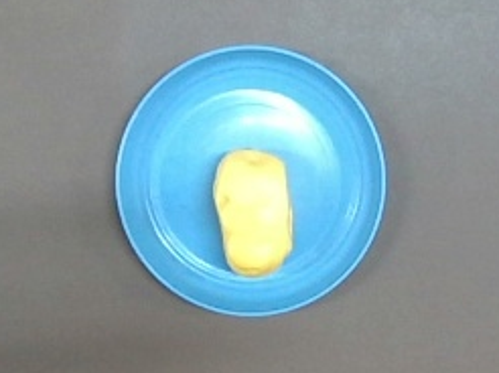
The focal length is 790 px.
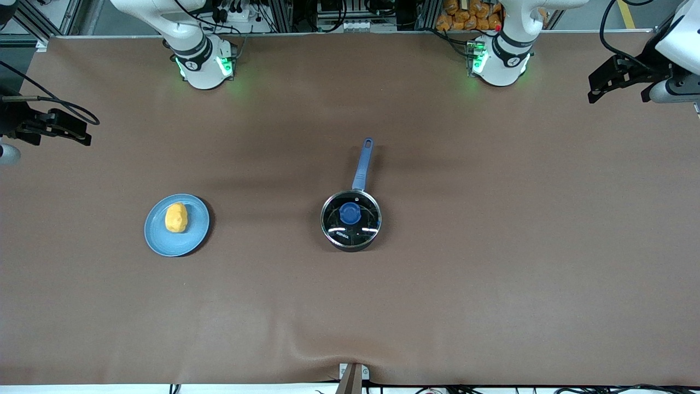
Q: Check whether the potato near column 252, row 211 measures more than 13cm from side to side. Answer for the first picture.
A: no
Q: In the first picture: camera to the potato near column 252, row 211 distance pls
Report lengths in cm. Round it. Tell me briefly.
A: Around 55cm.
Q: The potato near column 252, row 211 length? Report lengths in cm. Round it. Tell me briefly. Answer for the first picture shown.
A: About 9cm, I think.
